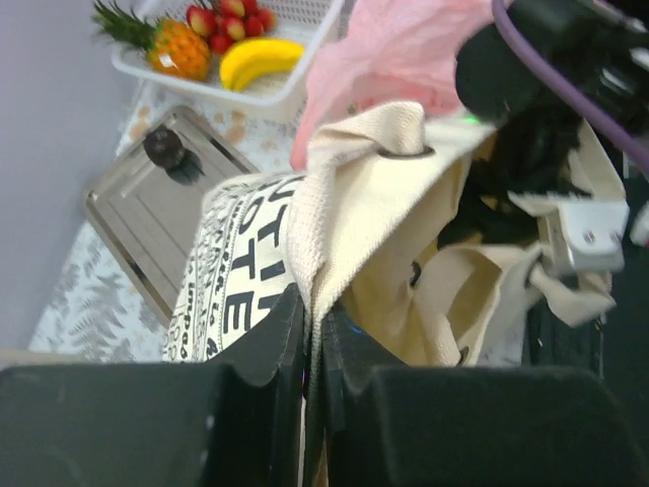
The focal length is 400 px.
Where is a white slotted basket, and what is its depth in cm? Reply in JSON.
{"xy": [309, 22], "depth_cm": 69.6}
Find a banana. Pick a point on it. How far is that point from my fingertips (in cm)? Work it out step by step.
Where the fingertips would meet: at (312, 295), depth ≈ 14.9 cm
Banana: at (256, 58), depth ≈ 62.6 cm
Ahead = object depth − fingertip depth = 62.6 − 14.9 = 47.7 cm
Right of the fingertips ≈ -9.4 cm
Down from the fingertips ≈ -31.7 cm
Total distance = √(ahead² + right² + down²) = √(47.7² + (-9.4)² + (-31.7)²) = 58.0 cm
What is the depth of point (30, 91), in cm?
60.3
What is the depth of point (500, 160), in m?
0.308
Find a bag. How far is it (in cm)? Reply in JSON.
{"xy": [400, 58], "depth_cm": 47.0}
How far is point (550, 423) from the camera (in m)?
0.030
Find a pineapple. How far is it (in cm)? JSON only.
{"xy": [174, 50], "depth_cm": 63.1}
